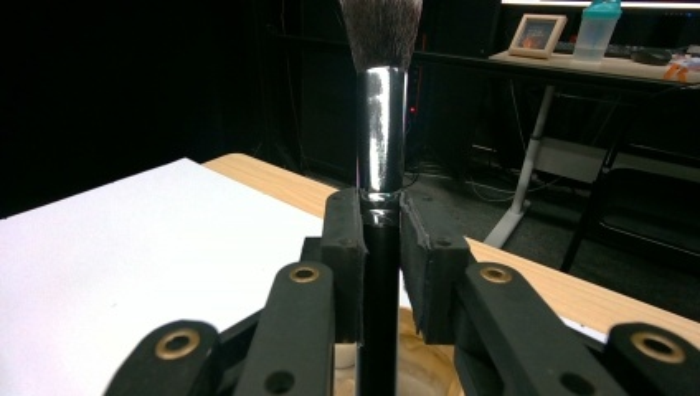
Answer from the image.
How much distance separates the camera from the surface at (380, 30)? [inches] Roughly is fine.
3 in or so.
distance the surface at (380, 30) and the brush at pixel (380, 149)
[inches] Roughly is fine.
They're about 1 in apart.
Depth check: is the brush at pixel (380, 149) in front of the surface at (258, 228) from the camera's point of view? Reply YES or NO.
YES.
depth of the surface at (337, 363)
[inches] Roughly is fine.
7 in, roughly.
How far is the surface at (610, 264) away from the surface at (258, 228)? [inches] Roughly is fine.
~59 in
